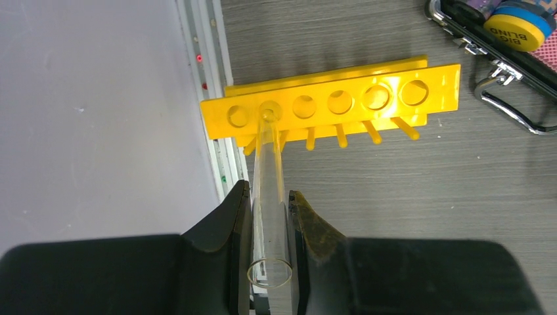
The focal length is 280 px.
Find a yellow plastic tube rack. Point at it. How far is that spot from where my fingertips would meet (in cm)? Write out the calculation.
Where the fingertips would meet: at (272, 193), depth ~ 14.9 cm
Yellow plastic tube rack: at (370, 98), depth ~ 24.9 cm
Ahead = object depth - fingertip depth = 24.9 - 14.9 = 10.0 cm
Right of the fingertips ~ 8.4 cm
Down from the fingertips ~ -7.0 cm
Total distance = sqrt(ahead**2 + right**2 + down**2) = sqrt(10.0**2 + 8.4**2 + (-7.0)**2) = 14.8 cm
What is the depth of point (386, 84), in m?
0.24
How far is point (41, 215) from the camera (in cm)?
18.2
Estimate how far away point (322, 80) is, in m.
0.28
